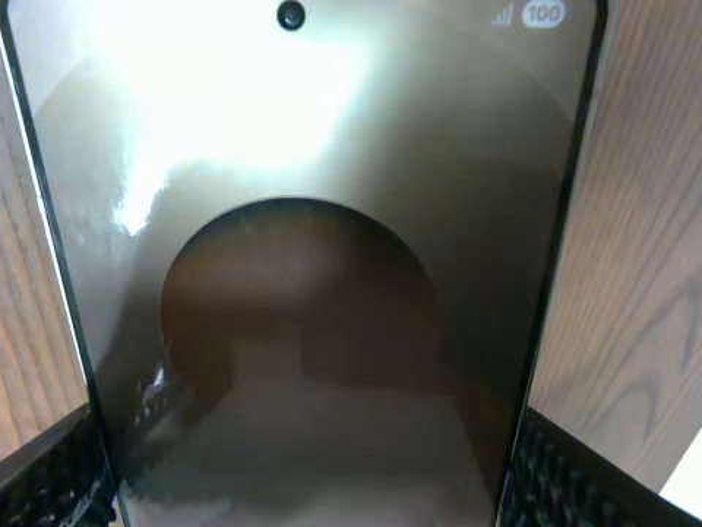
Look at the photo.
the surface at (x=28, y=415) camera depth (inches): 9.2
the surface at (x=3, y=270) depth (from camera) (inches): 7.5
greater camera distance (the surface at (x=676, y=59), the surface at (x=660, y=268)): surface at (x=660, y=268)
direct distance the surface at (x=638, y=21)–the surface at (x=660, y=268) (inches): 6.4
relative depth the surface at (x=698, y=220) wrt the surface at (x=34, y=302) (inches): 3.8
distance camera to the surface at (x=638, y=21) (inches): 8.5
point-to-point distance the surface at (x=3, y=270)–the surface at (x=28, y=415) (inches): 3.5
